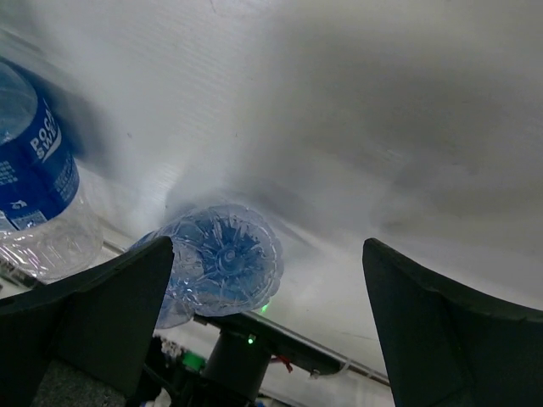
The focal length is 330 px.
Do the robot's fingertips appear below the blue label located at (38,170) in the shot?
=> yes
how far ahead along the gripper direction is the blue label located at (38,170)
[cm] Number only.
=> 3.3
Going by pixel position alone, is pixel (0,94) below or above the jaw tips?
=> above
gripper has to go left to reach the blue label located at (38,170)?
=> yes
